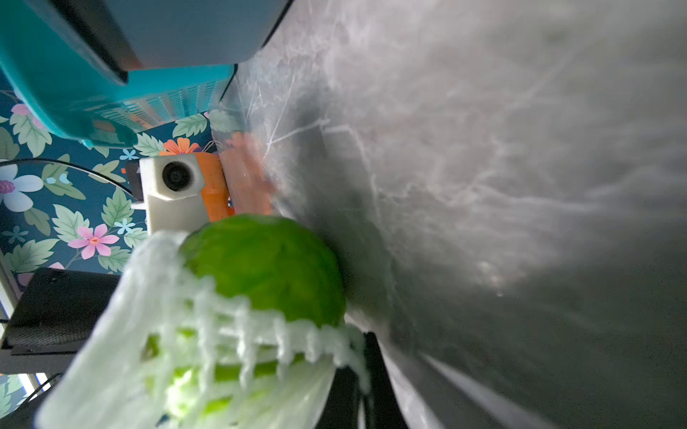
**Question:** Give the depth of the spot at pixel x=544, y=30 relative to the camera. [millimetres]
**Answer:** 36 millimetres

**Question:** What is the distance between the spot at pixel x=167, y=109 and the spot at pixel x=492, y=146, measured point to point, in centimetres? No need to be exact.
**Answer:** 28 centimetres

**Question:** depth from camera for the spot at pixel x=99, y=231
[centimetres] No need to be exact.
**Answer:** 51 centimetres

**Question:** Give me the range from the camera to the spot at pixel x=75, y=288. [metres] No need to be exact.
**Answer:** 0.19 metres

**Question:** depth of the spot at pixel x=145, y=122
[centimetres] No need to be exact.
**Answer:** 25 centimetres

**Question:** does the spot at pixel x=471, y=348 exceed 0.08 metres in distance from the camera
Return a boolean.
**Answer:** false

